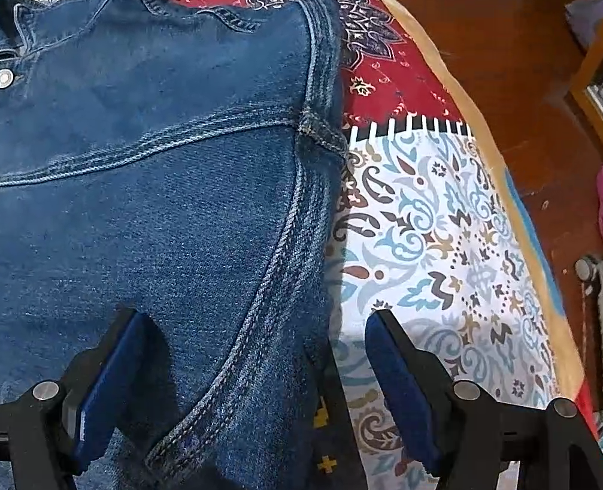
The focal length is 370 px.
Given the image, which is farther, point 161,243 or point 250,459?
point 161,243

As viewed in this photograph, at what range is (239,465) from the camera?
0.099 m

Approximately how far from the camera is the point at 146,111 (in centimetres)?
17.0

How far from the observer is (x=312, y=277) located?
12.5 centimetres

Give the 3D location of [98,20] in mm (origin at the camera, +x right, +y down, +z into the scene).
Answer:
(-142, -162, 201)

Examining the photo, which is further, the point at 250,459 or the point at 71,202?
the point at 71,202

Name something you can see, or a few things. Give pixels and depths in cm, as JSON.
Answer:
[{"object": "metal snap button", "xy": [2, 78], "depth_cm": 19.0}, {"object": "patchwork bedspread", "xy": [432, 211], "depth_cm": 15.6}]

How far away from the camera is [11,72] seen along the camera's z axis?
0.629 ft

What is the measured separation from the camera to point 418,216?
15.4 centimetres

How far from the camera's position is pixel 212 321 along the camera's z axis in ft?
0.388

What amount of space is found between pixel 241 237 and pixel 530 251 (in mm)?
166

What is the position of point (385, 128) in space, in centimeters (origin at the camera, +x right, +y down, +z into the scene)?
(4.2, -5.6, 17.2)

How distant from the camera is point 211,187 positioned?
138 millimetres

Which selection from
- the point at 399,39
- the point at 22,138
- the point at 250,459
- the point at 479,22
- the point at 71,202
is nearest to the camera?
the point at 250,459

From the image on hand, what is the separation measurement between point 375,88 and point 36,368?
0.212 meters

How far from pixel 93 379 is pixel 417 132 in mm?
170

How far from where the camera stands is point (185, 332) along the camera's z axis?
11.8 centimetres

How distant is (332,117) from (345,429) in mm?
122
